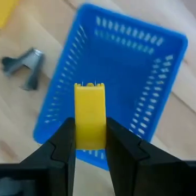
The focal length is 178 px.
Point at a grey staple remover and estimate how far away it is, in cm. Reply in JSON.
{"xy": [23, 63], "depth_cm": 22.5}
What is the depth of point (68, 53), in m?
0.18
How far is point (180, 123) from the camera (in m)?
0.23
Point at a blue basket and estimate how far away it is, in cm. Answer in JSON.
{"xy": [117, 86], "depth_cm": 22.9}
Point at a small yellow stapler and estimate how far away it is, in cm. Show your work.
Pixel: (90, 114)
Opposite edges: (75, 116), (105, 116)
Span in pixels = 105 - 75 = 30 px
True span ≈ 1.6 cm
Distance from the camera = focal length × true span / span in pixels = 178 × 1.6 / 30 = 9.5 cm
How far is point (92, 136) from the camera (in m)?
0.09
